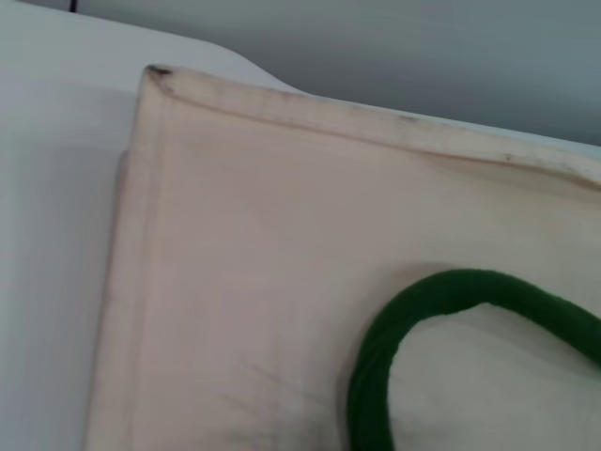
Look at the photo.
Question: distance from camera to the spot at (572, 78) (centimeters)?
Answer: Around 38.7cm.

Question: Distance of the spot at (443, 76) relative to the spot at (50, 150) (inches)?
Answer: roughly 9.9in

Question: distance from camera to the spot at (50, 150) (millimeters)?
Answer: I'd say 248mm.

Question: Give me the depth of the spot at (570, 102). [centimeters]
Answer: Somewhere near 40.8cm.

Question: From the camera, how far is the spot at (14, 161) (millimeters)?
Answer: That's 238mm.

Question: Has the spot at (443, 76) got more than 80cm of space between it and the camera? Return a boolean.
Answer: false

